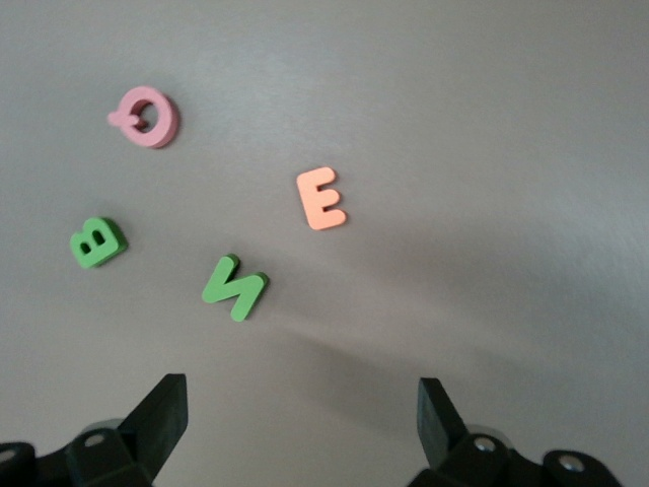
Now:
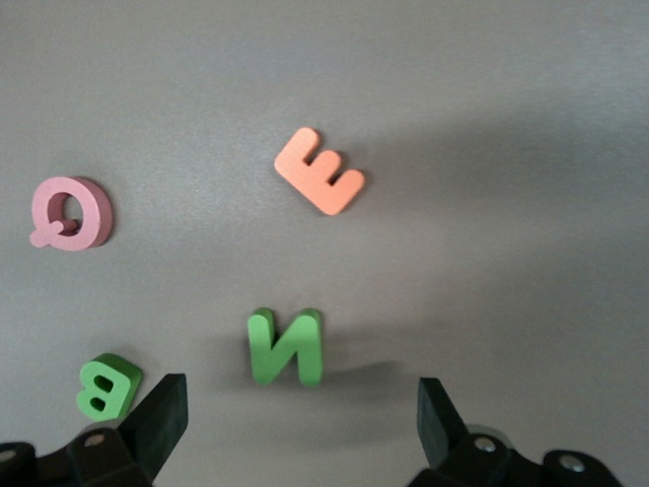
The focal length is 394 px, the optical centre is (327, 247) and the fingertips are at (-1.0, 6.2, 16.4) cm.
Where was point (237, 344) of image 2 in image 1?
[204, 266]
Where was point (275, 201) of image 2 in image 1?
[284, 196]
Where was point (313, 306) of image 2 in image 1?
[267, 274]
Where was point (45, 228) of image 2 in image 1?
[123, 115]
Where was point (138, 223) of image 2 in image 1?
[188, 151]
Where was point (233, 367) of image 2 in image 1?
[192, 279]
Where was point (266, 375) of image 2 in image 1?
[211, 297]
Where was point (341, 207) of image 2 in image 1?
[321, 227]
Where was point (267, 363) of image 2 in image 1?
[216, 290]
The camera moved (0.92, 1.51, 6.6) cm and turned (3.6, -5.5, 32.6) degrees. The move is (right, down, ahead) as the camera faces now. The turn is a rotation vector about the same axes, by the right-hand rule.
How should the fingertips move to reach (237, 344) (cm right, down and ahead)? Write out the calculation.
Same point in image 1: (204, 266)
Lens distortion: small
With the camera's turn undone = (204, 266) rotated by (-3.6, 5.5, -32.6) degrees = (277, 341)
Parallax in x = 277 − 237 = 40 px
Pixels from centre = 277 − 327 = -50 px
Depth = (focal length × move right − pixels from centre × move ahead) ÷ parallax = (394 × 0.92 − (-50) × 6.6) ÷ 40 = (362.48 − (-330)) ÷ 40 = 692.48 ÷ 40 = 17.3 cm
Right of the camera = (x − centre x) × depth ÷ focal length = (237 − 327) × 17.3 ÷ 394 = -4.0 cm
Down from the camera = (y − centre y) × depth ÷ focal length = (344 − 247) × 17.3 ÷ 394 = 4.3 cm
Offset = (right, down, depth) − fingertips = (-4.0, 4.3, 17.3) − (-1.0, 6.2, 16.4) = (-3.0, -1.9, 0.9) cm
Between the fingers? no
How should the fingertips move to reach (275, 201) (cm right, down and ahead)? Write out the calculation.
Same point in image 1: (284, 196)
Lens distortion: small
With the camera's turn undone = (284, 196) rotated by (-3.6, 5.5, -32.6) degrees = (307, 240)
Parallax in y = 240 − 201 = 39 px
Pixels from centre = 240 − 247 = -7 px
Depth = (focal length × move down − pixels from centre × move ahead) ÷ parallax = (394 × 1.51 − (-7) × 6.6) ÷ 39 = (594.94 − (-46.2)) ÷ 39 = 641.14 ÷ 39 = 16.4 cm
Right of the camera = (x − centre x) × depth ÷ focal length = (275 − 327) × 16.4 ÷ 394 = -2.2 cm
Down from the camera = (y − centre y) × depth ÷ focal length = (201 − 247) × 16.4 ÷ 394 = -1.9 cm
Offset = (right, down, depth) − fingertips = (-2.2, -1.9, 16.4) − (-1.0, 6.2, 16.4) = (-1.2, -8.1, 0.0) cm
Between the fingers? no
